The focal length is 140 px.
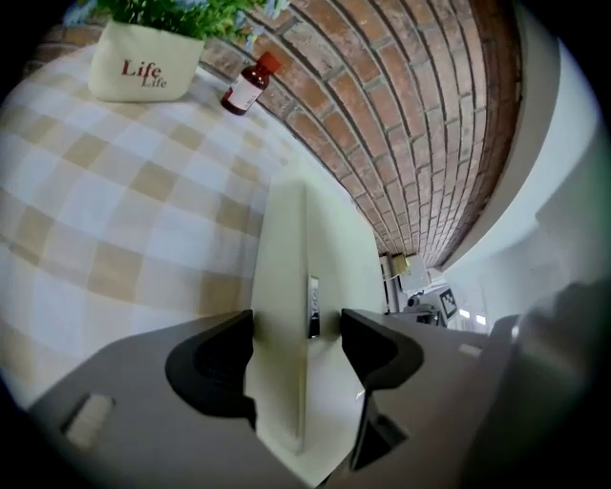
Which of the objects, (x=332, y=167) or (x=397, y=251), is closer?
(x=332, y=167)

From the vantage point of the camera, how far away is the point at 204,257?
9.6 cm

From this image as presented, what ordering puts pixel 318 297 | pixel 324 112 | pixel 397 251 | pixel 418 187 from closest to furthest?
pixel 318 297
pixel 324 112
pixel 418 187
pixel 397 251

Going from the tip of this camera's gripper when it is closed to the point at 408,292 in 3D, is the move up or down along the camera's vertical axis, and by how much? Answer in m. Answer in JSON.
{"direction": "down", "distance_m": 0.416}

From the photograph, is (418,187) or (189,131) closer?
(189,131)

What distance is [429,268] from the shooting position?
2.08 m

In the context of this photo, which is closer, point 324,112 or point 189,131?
point 189,131

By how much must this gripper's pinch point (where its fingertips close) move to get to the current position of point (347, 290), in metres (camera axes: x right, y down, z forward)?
(0.028, -0.014, 0.001)

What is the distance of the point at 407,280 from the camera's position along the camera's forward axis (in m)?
1.10

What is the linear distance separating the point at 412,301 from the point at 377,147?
387 mm

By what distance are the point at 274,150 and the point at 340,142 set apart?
0.20 m

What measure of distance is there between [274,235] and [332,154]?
33.8 cm

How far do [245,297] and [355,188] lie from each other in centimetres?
47.1

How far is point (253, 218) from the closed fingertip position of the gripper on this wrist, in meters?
0.10

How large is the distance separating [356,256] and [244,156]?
6.99 inches

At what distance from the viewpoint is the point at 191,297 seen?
8.0 centimetres

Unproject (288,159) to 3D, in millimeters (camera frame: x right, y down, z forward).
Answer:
(-27, -153, 241)

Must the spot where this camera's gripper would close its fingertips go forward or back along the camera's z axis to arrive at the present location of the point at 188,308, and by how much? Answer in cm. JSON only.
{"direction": "back", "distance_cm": 3.4}

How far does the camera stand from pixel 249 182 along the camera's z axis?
0.15 meters

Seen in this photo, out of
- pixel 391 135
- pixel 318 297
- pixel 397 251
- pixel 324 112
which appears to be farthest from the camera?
pixel 397 251

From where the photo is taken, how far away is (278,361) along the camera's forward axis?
71 millimetres

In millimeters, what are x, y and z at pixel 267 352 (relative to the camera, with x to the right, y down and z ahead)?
(-23, 70, 77)

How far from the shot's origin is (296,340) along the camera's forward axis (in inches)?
2.80

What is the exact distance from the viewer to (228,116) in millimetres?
154

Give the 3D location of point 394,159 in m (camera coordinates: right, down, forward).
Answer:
(0.267, -0.241, 0.346)

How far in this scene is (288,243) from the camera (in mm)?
101

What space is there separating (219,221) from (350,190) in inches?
17.76
